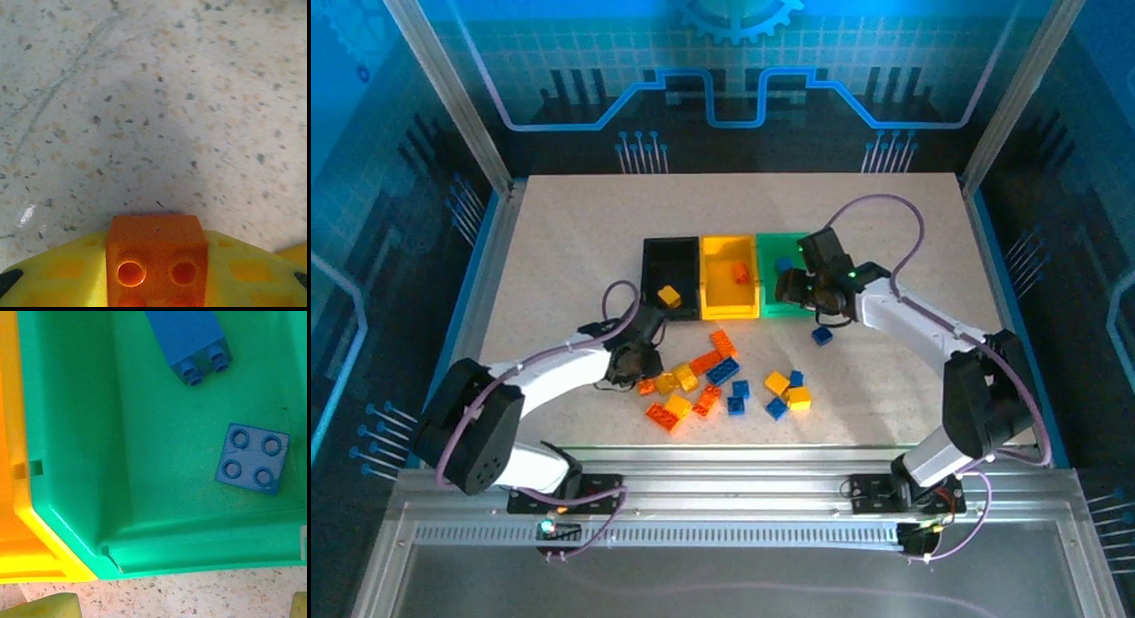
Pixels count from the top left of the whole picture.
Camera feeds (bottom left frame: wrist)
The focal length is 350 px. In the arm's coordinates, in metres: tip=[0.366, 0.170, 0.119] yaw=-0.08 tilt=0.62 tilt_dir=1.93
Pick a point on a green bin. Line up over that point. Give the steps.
Green bin: at (161, 554)
Spot straight below the gripper: (229, 569)
Error right in the picture ≈ -0.032 m
Error up in the picture ≈ 0.007 m
Picture right, in the arm's axes = (cos(yaw), sin(yaw)) = (cos(-0.08), sin(-0.08)) = (0.997, -0.080)
Picture up, in the arm's axes = (-sin(yaw), cos(yaw)) = (0.080, 0.997)
Move = error right × picture right + error up × picture up = -0.032 × (0.997, -0.080) + 0.007 × (0.080, 0.997) = (-0.031, 0.010) m
Goal = tip + move = (0.366, 0.170) + (-0.031, 0.010) = (0.335, 0.180) m
Length of the move = √((-0.031)² + 0.010²) = 0.033 m
Lined up before moving (within 0.02 m)? 0.033 ≥ 0.02, so no
